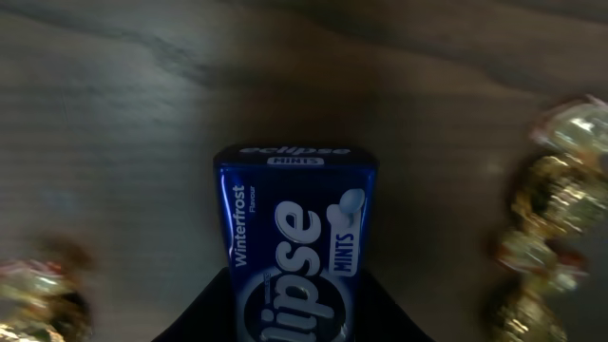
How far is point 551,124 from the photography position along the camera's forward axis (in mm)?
95

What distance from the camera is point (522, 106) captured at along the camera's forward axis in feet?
0.311

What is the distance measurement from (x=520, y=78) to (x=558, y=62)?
0.012m

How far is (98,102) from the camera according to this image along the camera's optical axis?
0.289 feet

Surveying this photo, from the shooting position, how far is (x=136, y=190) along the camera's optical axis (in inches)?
3.78

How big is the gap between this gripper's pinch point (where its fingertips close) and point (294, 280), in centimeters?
2.7

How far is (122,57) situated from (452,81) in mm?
94

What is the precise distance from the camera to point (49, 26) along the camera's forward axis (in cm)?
8.1

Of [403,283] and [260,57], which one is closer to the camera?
[260,57]

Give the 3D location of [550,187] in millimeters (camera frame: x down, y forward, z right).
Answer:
(4, 94, 75)

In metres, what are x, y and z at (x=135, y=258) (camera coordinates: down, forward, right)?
(0.028, 0.102, -0.055)

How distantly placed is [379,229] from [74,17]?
107mm

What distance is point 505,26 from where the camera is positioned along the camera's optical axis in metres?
0.088

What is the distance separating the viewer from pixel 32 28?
0.082m

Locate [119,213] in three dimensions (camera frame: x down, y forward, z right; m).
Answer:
(0.012, 0.098, -0.058)

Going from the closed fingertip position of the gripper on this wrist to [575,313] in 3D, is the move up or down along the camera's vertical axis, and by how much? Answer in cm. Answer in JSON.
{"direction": "down", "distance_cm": 2.0}

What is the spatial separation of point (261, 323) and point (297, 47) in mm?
70

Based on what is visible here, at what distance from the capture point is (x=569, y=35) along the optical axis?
0.293 ft

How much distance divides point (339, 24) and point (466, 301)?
0.105 metres

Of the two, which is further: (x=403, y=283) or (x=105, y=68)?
(x=403, y=283)

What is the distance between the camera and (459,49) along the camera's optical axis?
3.50 inches

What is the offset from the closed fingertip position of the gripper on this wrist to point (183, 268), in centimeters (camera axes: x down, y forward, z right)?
(0.1, 0.4, -4.0)

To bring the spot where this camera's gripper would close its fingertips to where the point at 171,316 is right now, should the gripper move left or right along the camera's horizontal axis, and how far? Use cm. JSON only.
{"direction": "left", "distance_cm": 4.7}

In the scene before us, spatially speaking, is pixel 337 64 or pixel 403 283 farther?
pixel 403 283
